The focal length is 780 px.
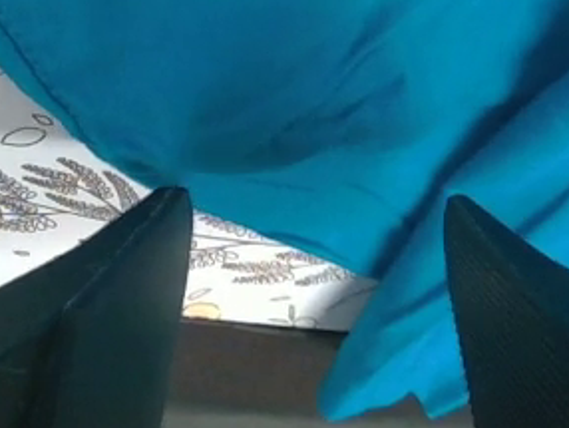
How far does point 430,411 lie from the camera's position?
0.25 meters

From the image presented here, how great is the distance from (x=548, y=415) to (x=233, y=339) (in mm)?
145

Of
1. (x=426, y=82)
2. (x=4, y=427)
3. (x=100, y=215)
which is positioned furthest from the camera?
(x=100, y=215)

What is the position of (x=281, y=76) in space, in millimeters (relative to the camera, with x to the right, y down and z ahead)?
(0, -25, 140)

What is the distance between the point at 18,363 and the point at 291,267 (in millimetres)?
126

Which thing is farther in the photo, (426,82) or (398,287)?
(398,287)

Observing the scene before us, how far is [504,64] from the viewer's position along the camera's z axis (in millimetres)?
150

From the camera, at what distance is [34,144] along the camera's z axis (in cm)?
15.7

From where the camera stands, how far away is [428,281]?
0.603 feet

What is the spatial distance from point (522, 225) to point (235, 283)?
0.235 feet

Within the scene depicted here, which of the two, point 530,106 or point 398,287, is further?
point 398,287

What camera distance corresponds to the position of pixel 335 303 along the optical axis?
0.21 metres

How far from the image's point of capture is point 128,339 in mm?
112

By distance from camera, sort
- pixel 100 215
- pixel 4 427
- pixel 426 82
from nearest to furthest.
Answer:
pixel 4 427
pixel 426 82
pixel 100 215

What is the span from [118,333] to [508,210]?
0.326ft

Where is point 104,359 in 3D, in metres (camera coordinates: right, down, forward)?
(-0.022, 0.018, 0.101)

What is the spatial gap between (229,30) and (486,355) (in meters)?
0.07

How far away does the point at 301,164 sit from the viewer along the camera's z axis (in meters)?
0.16

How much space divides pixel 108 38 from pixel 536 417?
0.297 ft

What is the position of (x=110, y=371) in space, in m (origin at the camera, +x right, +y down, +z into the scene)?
(-0.022, 0.020, 0.105)

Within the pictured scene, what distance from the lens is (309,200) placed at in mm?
173

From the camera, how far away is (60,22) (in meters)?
0.13
